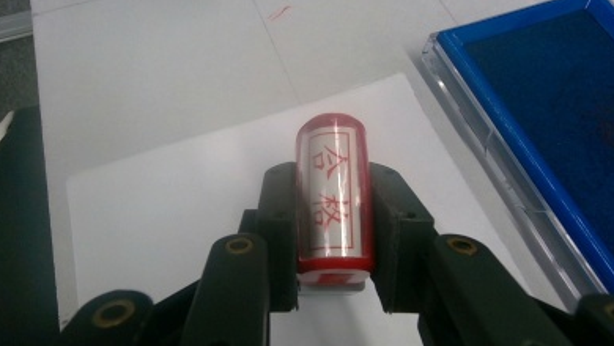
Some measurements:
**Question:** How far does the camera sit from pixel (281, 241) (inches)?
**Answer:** Roughly 3.0 in from the viewpoint.

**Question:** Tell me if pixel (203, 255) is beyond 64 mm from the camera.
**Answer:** yes

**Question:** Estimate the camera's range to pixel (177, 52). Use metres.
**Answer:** 0.160 m.

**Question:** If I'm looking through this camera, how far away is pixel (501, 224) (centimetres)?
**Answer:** About 13.4 cm from the camera.

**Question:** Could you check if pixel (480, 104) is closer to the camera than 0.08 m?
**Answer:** no

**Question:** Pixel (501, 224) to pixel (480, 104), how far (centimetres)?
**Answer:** It comes to 4.8 cm.

